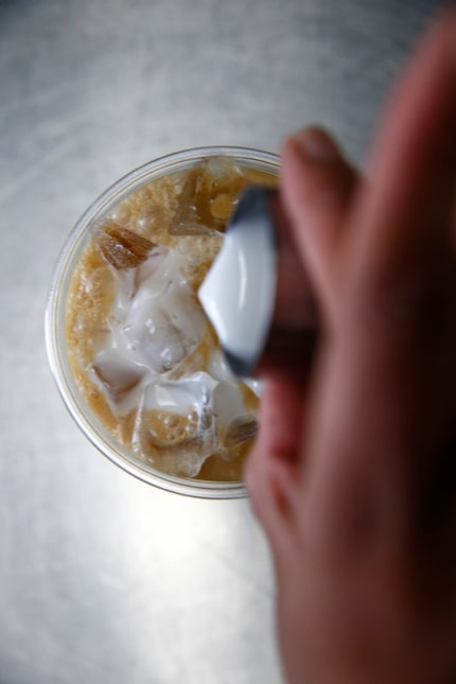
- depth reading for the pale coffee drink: 10.7 inches
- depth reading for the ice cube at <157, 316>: 10.7 inches
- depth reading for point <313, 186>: 7.6 inches
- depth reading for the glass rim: 11.2 inches
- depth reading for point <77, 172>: 12.8 inches
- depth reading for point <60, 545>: 12.3 inches
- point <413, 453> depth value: 7.0 inches
